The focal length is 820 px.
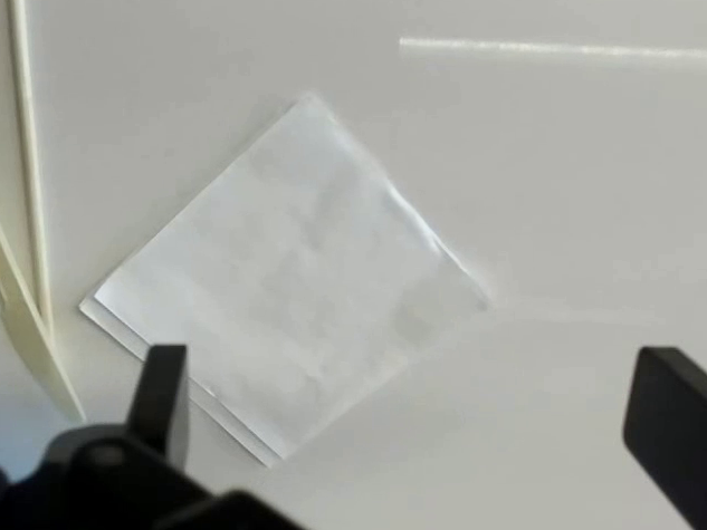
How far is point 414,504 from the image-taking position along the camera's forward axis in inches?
16.22

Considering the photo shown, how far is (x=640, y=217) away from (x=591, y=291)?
0.123 feet

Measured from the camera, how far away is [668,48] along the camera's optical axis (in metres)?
0.337

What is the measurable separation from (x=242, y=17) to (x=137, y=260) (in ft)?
0.356

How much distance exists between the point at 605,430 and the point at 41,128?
29.2 cm

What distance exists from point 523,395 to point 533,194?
0.099 m

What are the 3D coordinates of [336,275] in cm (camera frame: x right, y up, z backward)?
(-0.8, -0.4, -35.6)

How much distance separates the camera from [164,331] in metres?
0.356

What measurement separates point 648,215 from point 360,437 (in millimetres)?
160

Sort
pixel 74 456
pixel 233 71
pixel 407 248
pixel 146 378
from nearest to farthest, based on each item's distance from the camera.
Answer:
pixel 74 456 < pixel 146 378 < pixel 233 71 < pixel 407 248

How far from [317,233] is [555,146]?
0.334ft

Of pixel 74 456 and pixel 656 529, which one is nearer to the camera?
pixel 74 456

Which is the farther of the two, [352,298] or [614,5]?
[352,298]

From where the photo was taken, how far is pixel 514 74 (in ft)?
1.090

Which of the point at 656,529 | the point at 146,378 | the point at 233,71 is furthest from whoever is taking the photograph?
the point at 656,529

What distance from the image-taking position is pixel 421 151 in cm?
33.9

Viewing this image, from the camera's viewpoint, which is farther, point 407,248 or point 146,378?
point 407,248

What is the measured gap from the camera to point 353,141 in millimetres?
334

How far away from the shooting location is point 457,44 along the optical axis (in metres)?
0.325

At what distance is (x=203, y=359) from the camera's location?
0.364m

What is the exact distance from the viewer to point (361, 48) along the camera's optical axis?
0.320 m

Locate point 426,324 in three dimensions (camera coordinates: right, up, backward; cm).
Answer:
(3.1, -2.7, -37.2)

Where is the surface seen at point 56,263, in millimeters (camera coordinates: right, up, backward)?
(-126, 1, -337)
